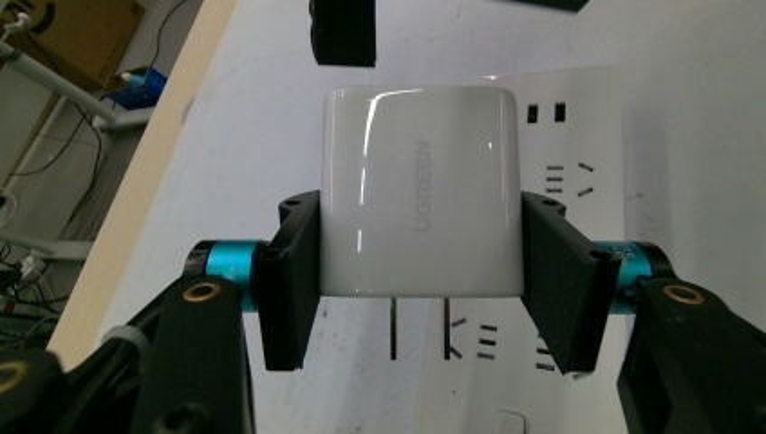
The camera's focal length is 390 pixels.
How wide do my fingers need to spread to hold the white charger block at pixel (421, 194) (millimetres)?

41 millimetres

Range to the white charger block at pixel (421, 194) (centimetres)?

7.9 centimetres

